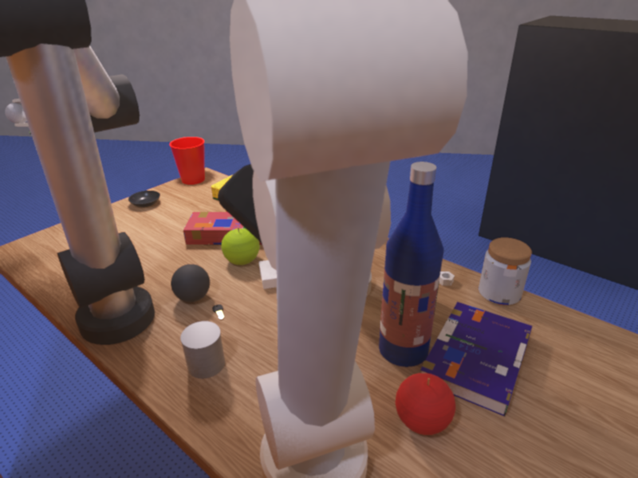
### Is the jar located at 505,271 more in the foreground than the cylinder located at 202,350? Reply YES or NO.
NO

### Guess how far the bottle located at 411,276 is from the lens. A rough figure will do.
598 millimetres

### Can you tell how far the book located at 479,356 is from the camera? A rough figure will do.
669 millimetres

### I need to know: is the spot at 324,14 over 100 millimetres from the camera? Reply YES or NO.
YES

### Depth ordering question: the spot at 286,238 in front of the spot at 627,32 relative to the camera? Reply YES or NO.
YES

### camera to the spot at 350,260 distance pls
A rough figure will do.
309 millimetres

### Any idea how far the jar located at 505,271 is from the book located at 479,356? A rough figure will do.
165 millimetres

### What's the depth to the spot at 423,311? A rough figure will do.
631 millimetres

